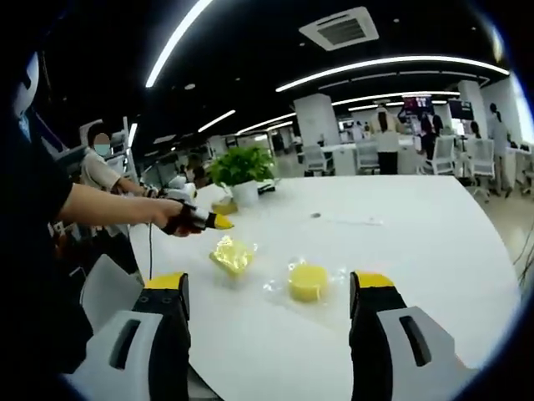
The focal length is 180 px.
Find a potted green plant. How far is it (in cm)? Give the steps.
Location: (244, 166)
Opposite edges: (229, 187), (266, 151)
Apparent size = sqrt((266 - 229)^2 + (187 - 151)^2) = 52 px
True size ≈ 27.4 cm
Distance = focal length * true size / apparent size = 180 * 27.4 / 52 = 94.8 cm
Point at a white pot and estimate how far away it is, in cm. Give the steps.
Location: (245, 195)
Opposite edges: (234, 198), (257, 191)
Apparent size = sqrt((257 - 234)^2 + (198 - 191)^2) = 24 px
True size ≈ 12.9 cm
Distance = focal length * true size / apparent size = 180 * 12.9 / 24 = 96.8 cm
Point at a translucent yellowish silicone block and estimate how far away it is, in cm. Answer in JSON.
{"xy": [232, 256], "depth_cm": 38.0}
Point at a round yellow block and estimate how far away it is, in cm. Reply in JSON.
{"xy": [309, 280], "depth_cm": 29.9}
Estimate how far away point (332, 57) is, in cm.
263.0
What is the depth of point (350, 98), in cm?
504.4
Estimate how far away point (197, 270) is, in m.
0.462
